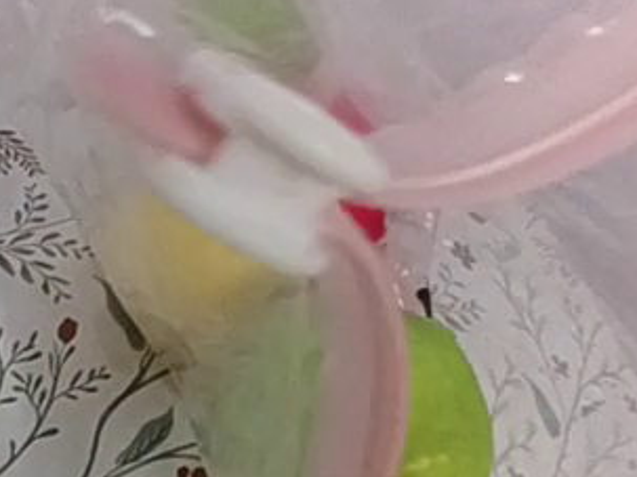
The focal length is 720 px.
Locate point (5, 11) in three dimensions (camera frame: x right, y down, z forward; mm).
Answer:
(-144, -111, 306)

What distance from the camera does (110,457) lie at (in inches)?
8.29

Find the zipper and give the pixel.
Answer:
(354, 438)

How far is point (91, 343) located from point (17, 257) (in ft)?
0.14

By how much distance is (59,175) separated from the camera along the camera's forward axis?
263mm

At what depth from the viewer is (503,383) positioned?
331 millimetres

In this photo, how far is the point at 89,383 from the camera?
22.3 centimetres

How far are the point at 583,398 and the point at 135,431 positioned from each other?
0.808ft

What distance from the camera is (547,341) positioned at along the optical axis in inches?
14.63

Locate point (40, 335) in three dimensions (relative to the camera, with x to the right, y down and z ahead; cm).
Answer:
(-9.2, 3.1, 22.4)

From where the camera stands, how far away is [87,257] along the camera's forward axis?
0.25 meters

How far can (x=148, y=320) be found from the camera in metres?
0.24

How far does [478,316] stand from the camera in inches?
13.84

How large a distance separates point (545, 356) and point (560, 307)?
46 millimetres
